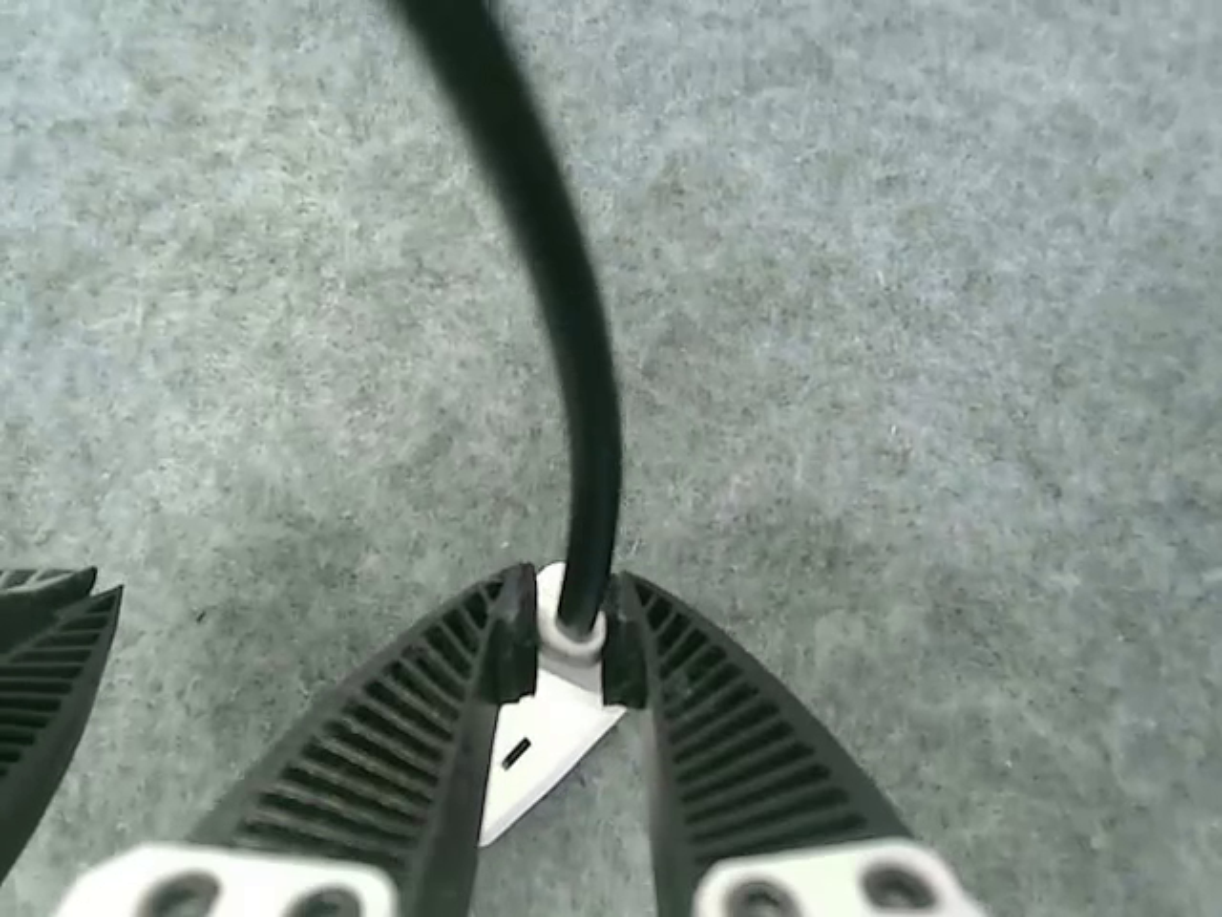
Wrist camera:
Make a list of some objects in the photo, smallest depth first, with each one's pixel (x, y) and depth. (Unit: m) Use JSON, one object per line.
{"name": "white plastic object", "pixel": [132, 883], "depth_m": 0.070}
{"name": "white plastic object", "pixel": [541, 738], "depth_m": 0.159}

